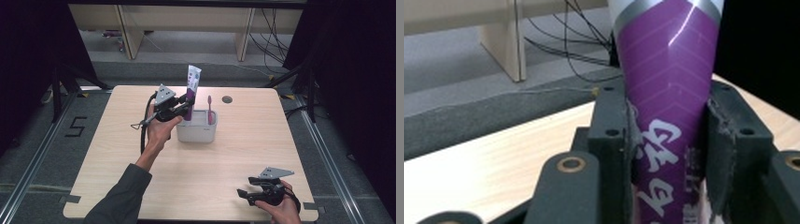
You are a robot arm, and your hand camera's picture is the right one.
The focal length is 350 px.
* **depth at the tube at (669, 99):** 3.5 in
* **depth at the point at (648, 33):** 3.4 in
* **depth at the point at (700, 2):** 3.3 in
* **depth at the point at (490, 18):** 60.8 in
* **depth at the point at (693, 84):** 3.5 in
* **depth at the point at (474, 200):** 14.5 in
